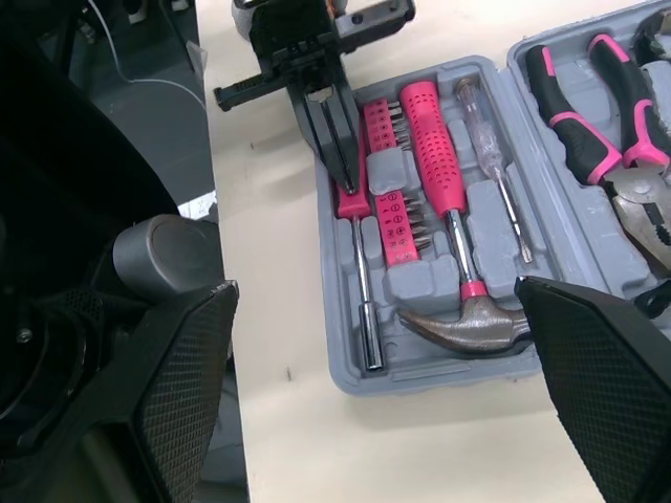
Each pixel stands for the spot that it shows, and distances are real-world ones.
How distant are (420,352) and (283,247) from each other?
0.363ft

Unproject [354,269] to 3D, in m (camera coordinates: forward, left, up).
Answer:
(0.223, -0.010, -0.010)

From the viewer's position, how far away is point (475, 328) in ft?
0.615

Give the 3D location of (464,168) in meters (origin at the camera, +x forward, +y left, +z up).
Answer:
(0.235, -0.074, 0.048)

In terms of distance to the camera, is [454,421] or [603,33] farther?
[603,33]

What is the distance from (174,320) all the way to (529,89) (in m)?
0.242

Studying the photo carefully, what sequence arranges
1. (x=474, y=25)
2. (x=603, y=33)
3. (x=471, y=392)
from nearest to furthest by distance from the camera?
(x=471, y=392), (x=603, y=33), (x=474, y=25)

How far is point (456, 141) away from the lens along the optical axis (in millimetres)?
239

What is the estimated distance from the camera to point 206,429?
7.8 cm

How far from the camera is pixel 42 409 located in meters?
0.222

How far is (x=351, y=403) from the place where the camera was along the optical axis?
0.689 feet

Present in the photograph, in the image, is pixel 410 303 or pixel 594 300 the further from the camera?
pixel 410 303

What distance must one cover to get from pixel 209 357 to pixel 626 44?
0.287m

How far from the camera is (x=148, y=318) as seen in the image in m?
0.074

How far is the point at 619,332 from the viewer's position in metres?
0.066

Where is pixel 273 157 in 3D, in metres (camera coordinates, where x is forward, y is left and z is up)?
(0.305, 0.047, 0.070)

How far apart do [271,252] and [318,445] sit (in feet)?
0.390

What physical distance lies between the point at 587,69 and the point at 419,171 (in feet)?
0.391

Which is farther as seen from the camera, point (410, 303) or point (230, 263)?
point (230, 263)

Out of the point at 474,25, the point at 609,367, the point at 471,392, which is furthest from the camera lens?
the point at 474,25

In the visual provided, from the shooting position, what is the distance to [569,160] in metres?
0.207

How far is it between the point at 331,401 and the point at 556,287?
6.06 inches

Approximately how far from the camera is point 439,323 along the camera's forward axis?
0.632 ft
